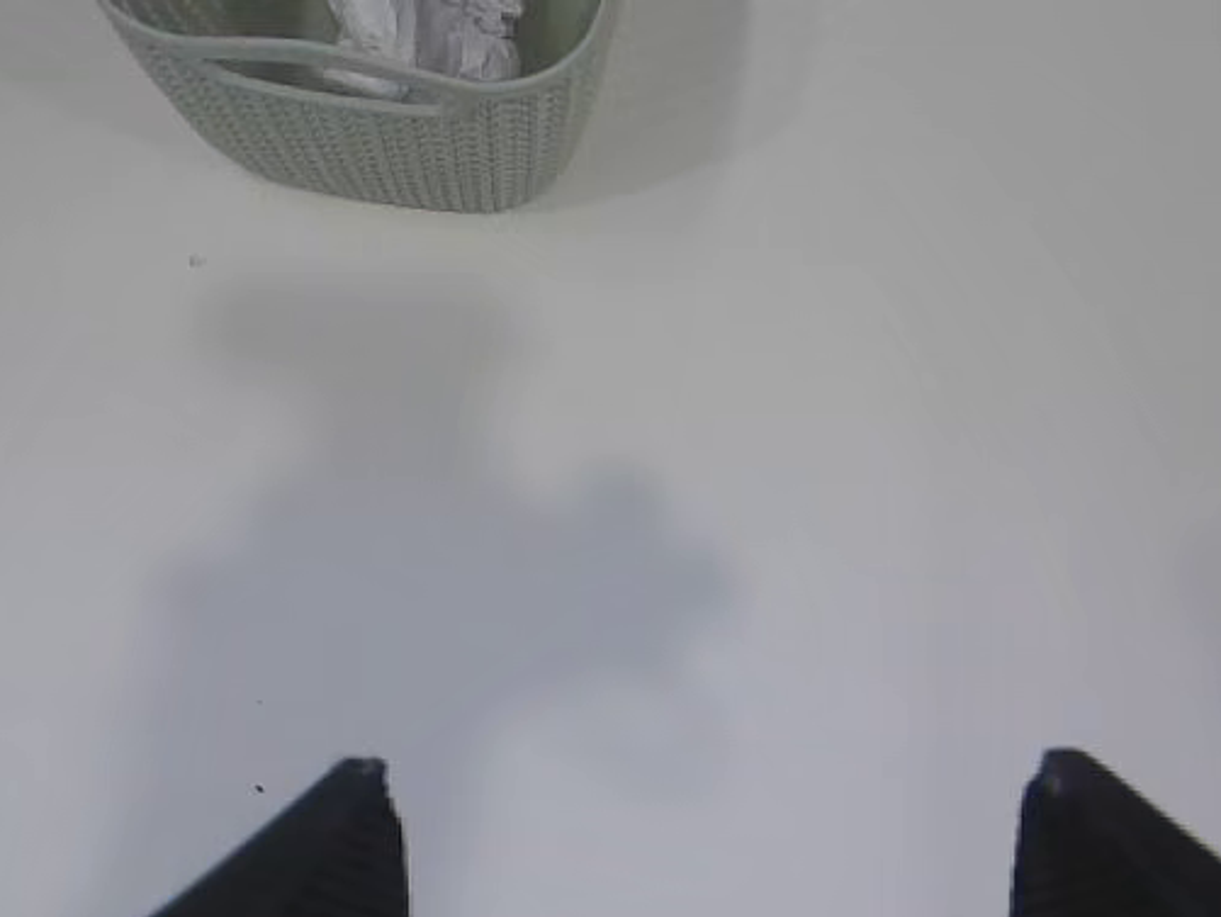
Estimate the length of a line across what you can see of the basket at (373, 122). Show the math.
Physical span ≈ 12.6 cm
Edges: (176, 105), (589, 105)
Apparent span = 589 - 176 = 413 px
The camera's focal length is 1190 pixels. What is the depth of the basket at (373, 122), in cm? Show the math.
Depth = focal length × physical span / apparent span = 1190 × 12.6 / 413 = 36.3 cm
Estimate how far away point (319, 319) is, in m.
0.409
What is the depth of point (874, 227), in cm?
44.5
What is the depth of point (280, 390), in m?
0.401
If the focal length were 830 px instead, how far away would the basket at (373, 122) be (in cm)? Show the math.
Depth = focal length × physical span / apparent span = 830 × 12.6 / 413 = 25.3 cm
